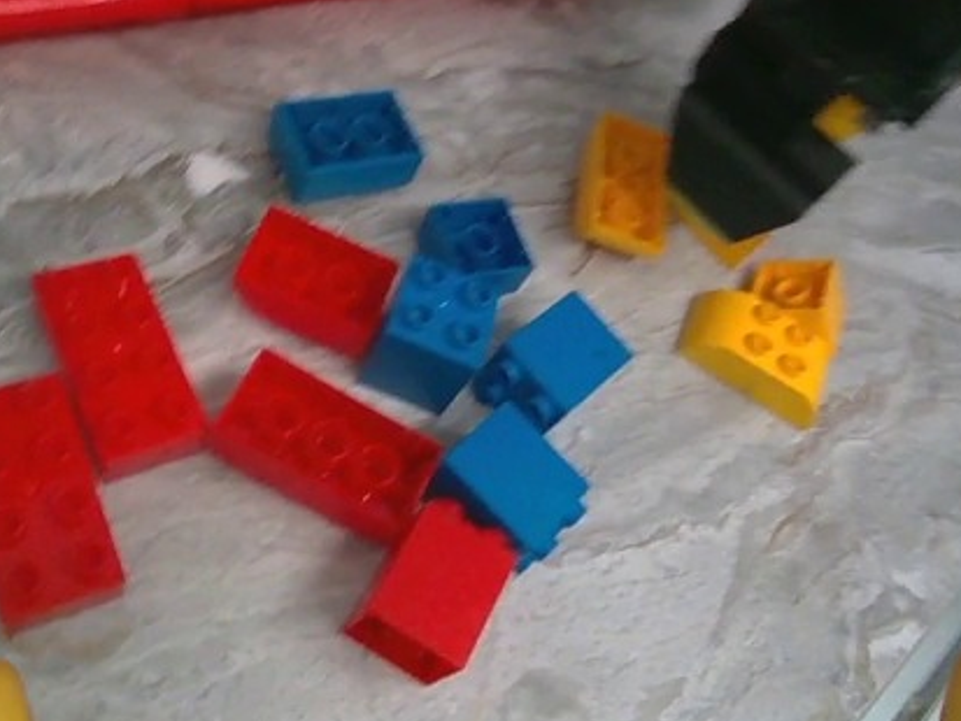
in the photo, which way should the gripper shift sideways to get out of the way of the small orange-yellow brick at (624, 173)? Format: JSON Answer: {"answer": "left"}
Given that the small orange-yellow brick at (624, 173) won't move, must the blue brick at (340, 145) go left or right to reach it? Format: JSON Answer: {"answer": "right"}
